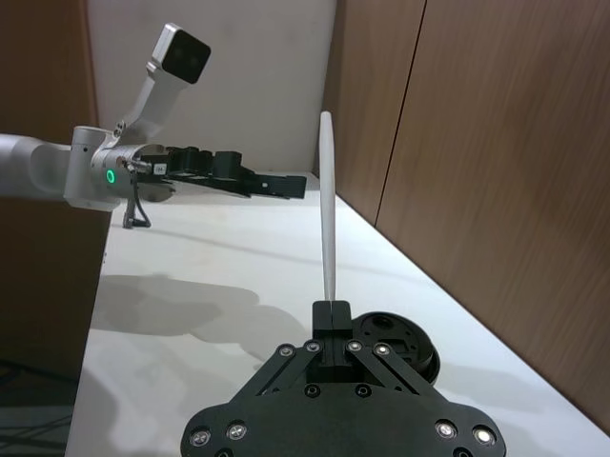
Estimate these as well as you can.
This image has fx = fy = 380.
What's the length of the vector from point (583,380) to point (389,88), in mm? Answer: 558 mm
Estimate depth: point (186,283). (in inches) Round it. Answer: 21 in
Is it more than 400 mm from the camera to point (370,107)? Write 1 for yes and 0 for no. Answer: 1
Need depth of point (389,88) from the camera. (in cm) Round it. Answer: 72 cm
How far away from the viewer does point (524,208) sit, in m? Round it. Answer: 0.46 m
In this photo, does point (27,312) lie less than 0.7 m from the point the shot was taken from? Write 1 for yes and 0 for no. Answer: 0
